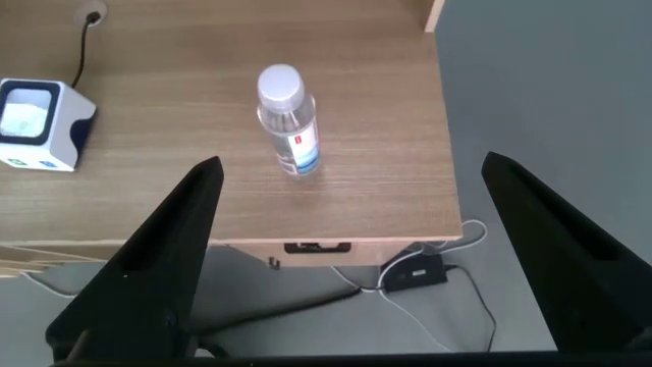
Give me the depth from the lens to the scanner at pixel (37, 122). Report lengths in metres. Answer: Looking through the camera, the scanner at pixel (37, 122) is about 0.438 metres away.
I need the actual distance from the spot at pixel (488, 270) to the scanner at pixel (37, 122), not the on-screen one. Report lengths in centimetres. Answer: Going straight from the spot at pixel (488, 270) to the scanner at pixel (37, 122) covers 122.3 centimetres.
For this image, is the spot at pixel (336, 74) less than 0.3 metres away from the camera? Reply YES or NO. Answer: NO.
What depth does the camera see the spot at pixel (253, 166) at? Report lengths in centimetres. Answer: The spot at pixel (253, 166) has a depth from the camera of 47.7 centimetres.
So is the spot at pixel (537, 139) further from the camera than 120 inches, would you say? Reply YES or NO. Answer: NO.
